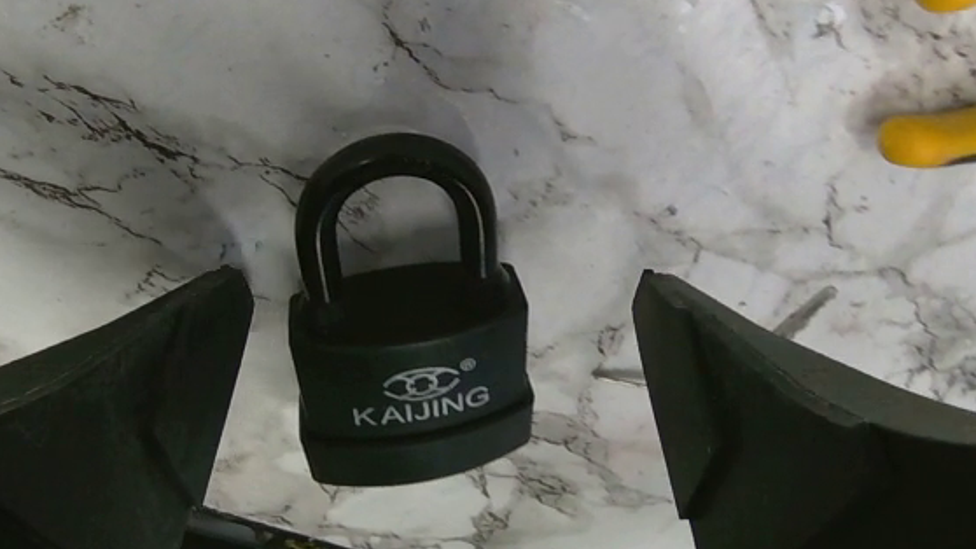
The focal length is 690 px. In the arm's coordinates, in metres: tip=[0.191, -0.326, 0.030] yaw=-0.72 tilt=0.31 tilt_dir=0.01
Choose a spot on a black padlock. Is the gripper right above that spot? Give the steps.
Black padlock: pixel (415, 369)
Spot straight below the gripper: (440, 287)
Gap right in the image ~ -0.009 m
Gap up in the image ~ -0.013 m
Image right, in the arm's axes = (cos(yaw), sin(yaw)) = (cos(-0.72), sin(-0.72)) = (0.752, -0.659)
Image up, in the arm's axes = (-sin(yaw), cos(yaw)) = (0.659, 0.752)
Move = gap right * image right + gap up * image up = -0.009 * (0.752, -0.659) + (-0.013) * (0.659, 0.752) = (-0.015, -0.004) m
Goal = tip + move = (0.191, -0.326) + (-0.015, -0.004) = (0.176, -0.330) m
Distance to move = sqrt((-0.015)**2 + (-0.004)**2) = 0.016 m
Lined up (within 0.02 m)? 0.016 < 0.02, so yes
